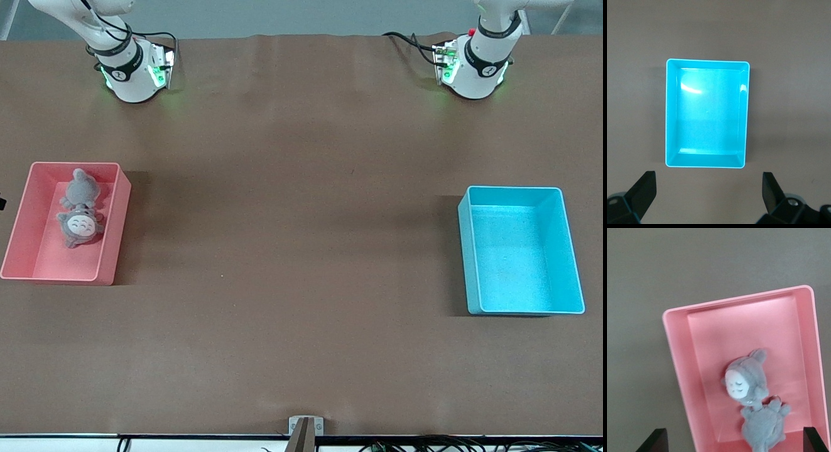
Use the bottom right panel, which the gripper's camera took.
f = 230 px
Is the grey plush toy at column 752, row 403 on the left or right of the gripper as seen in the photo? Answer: Right.
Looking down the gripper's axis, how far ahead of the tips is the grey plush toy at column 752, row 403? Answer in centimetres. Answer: Around 26.8 cm.
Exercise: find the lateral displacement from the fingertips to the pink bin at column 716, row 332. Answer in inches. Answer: Left: 2.2 in.
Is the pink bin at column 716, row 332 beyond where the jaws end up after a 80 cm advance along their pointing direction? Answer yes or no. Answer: No.
